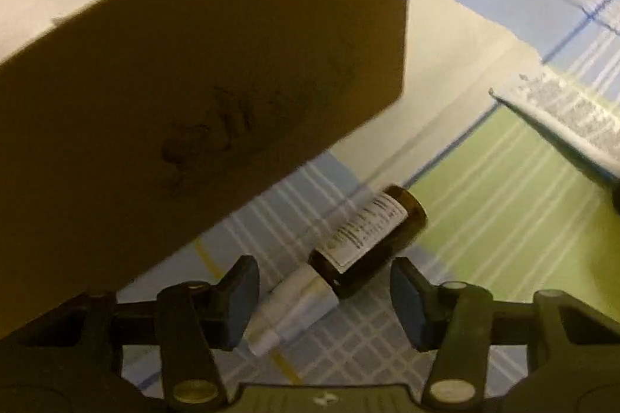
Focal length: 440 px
* **foreground pick, the brown cardboard box @ (141, 121) vs the small dark bottle:** the brown cardboard box
* **the small dark bottle span across:** 0.9 inches
* **the small dark bottle end-to-end length:** 3.3 inches
